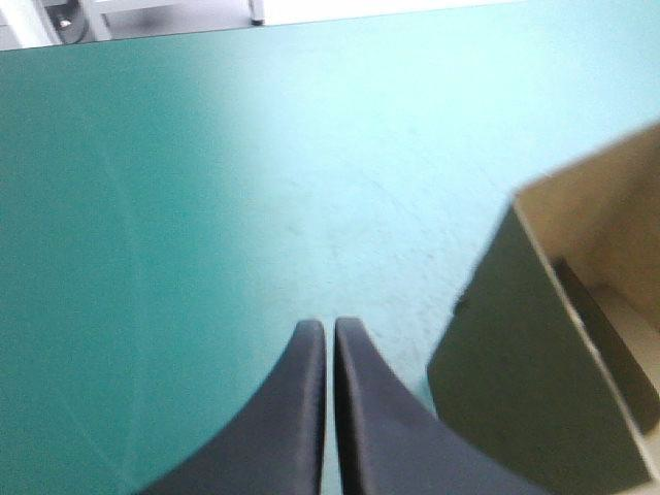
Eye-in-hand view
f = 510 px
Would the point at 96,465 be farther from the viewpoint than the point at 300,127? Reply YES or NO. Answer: NO.
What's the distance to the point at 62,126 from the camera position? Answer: 19.5 inches.
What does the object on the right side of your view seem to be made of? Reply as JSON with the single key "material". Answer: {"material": "cardboard"}
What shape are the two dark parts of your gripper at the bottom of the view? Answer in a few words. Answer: Long, narrow and tapering
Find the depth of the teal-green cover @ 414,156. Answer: 19.0 inches.
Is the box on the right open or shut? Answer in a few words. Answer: Open at the top
